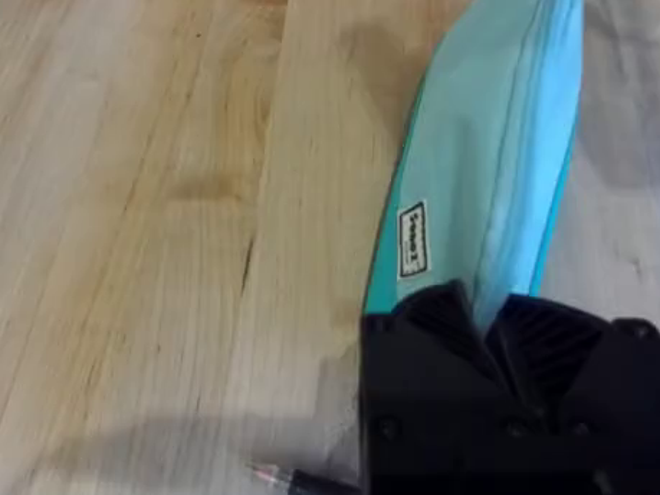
Distance of the spot at pixel 286,53 from the lens, in centimeters? A rough figure will do. Estimated at 33 cm.
Please determine how far apart the spot at pixel 193,298 and the spot at pixel 624,284 are. (in centimeters) A rough figure will do. I get 23 cm.
Could you work out the distance between the spot at pixel 278,399 and the spot at pixel 88,131, in centimeters? A rough figure will do. approx 18 cm
Taking depth into account, what's the distance between the spot at pixel 164,33 and the spot at pixel 138,199, in centimeters? A rough figure will do. 12 cm
Work out whether the spot at pixel 278,399 or the spot at pixel 138,199 is the more distant one. The farther one is the spot at pixel 138,199.
